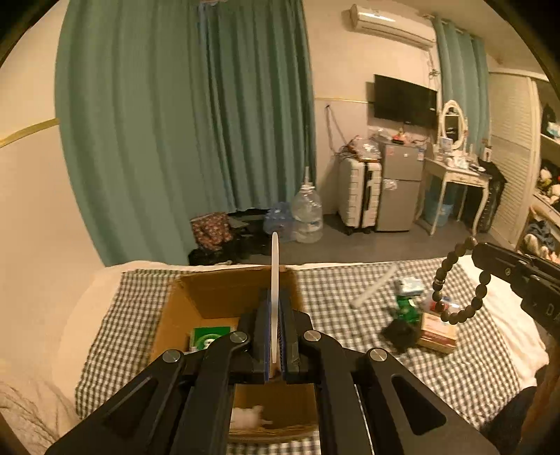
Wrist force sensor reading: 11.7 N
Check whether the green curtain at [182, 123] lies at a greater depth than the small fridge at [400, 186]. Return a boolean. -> False
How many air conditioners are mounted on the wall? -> There is one air conditioner on the wall.
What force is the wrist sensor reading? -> 11.7 N
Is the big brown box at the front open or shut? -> Open
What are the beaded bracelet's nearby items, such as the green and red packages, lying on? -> A black and white checked cloth
